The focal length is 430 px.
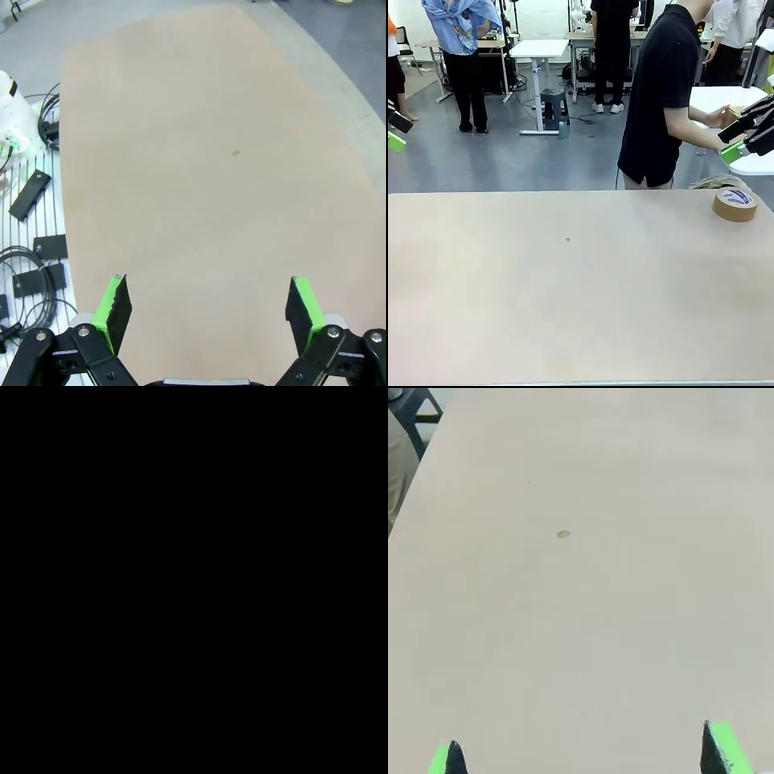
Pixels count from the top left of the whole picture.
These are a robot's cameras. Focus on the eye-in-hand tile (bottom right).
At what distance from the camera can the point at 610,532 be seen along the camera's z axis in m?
0.556

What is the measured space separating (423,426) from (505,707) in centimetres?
178.3

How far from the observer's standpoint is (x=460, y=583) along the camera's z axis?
1.739 ft

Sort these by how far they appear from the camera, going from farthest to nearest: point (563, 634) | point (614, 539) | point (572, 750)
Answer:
point (614, 539) → point (563, 634) → point (572, 750)

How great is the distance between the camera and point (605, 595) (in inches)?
20.42

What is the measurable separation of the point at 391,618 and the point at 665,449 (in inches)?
17.78

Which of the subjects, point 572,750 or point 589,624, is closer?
point 572,750

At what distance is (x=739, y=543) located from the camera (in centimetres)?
54.7

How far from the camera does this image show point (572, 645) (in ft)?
1.618

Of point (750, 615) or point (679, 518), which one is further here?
point (679, 518)

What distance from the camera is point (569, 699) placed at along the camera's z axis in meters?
0.466

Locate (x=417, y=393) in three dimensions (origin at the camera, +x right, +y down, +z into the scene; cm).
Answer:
(-59.9, -72.2, 145.5)

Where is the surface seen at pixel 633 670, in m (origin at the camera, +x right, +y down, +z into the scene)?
(0.060, 0.100, 0.479)

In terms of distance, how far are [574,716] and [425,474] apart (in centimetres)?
41.2

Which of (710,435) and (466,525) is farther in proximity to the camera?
(710,435)

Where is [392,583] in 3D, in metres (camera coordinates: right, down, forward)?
(-0.247, 0.001, 0.533)

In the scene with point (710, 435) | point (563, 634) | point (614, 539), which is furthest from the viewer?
point (710, 435)

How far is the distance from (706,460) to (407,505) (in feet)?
1.441

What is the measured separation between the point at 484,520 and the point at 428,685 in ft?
0.758

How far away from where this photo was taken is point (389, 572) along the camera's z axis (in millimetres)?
541

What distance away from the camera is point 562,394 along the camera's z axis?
0.676 m

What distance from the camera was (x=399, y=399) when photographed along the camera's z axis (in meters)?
1.381

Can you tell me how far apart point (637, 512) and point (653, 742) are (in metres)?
0.293
